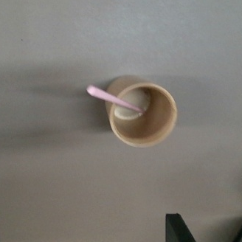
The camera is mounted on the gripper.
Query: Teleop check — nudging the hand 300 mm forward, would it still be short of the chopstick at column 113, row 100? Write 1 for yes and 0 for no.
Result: 0
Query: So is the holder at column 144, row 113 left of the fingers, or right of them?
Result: right
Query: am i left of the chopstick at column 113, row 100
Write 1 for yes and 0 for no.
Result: 1
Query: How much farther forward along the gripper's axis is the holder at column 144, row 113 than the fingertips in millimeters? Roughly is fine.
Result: 283 mm
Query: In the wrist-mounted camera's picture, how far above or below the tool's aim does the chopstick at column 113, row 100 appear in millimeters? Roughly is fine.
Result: up 57 mm
